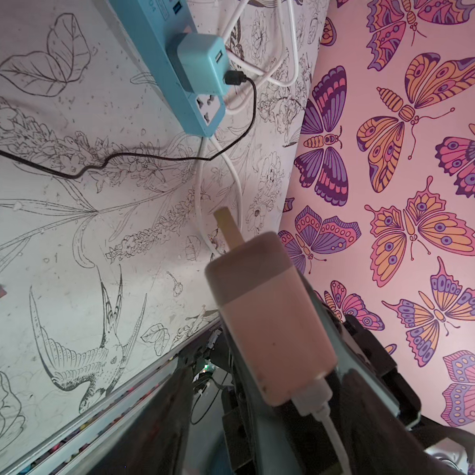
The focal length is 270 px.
Query: If we cropped this photo down to only its left half, would the blue power strip still be in it?
Result: yes
Query: If you faced the camera, which of your ears, left or right, would be farther from the blue power strip?
Result: left
